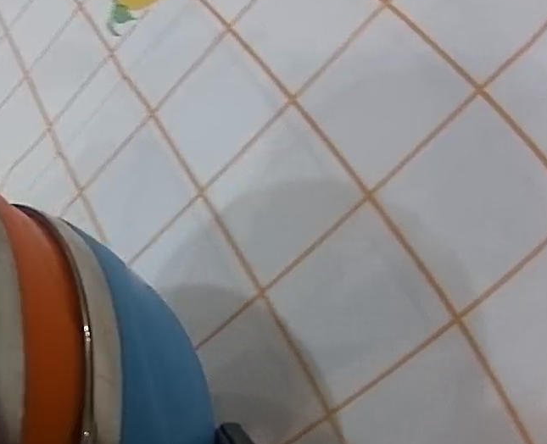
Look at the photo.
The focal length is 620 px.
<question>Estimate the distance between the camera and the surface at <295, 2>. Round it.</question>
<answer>9in</answer>
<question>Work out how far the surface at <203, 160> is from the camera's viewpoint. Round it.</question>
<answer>10in</answer>
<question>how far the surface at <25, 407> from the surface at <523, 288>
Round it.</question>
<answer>5in</answer>
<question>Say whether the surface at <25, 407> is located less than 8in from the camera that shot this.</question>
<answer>yep</answer>
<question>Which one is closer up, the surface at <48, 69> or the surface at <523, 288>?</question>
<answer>the surface at <523, 288></answer>
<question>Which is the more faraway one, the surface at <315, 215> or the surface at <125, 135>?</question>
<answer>the surface at <125, 135></answer>
